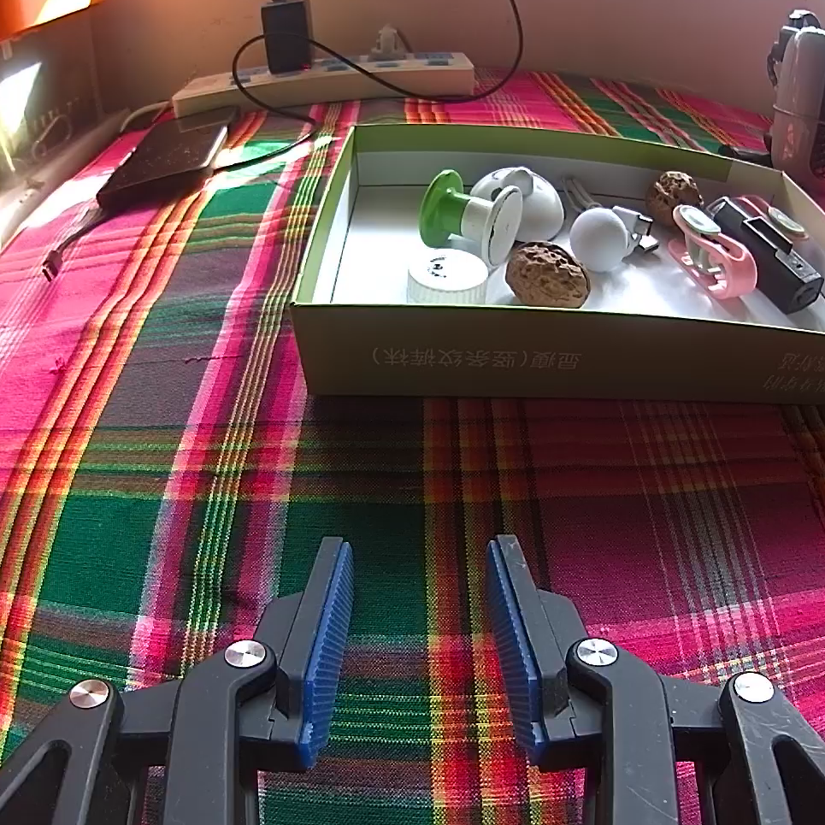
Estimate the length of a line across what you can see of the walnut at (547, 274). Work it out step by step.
Real size ~ 2.7 cm
Edges: (506, 274), (586, 274)
Size in pixels = 586 - 506 = 80 px
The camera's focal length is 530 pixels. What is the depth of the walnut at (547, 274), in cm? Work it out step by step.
Depth = focal length * real size / size in pixels = 530 * 2.7 / 80 = 17.9 cm
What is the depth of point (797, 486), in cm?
13.7
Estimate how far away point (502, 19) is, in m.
0.411
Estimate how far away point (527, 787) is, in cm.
9.2
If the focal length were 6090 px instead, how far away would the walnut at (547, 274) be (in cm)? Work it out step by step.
Depth = focal length * real size / size in pixels = 6090 * 2.7 / 80 = 205.5 cm
